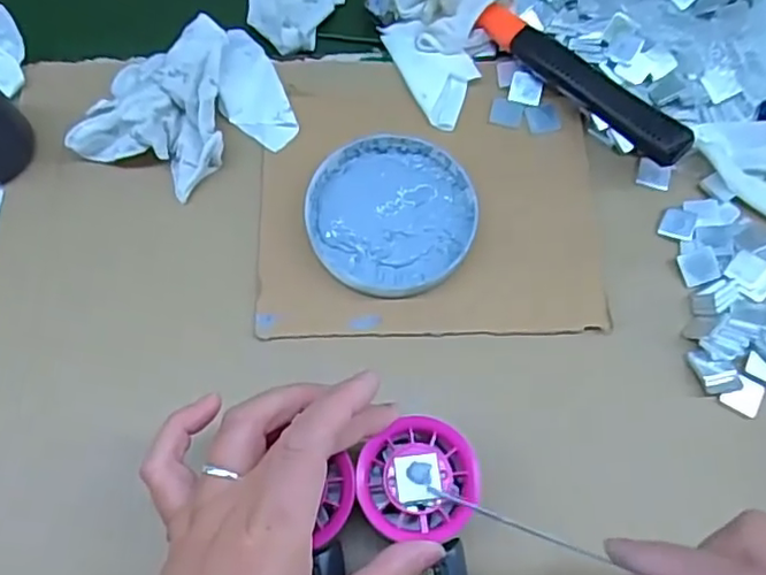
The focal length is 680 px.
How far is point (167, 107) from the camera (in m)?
0.399
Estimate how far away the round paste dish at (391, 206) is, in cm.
41.2
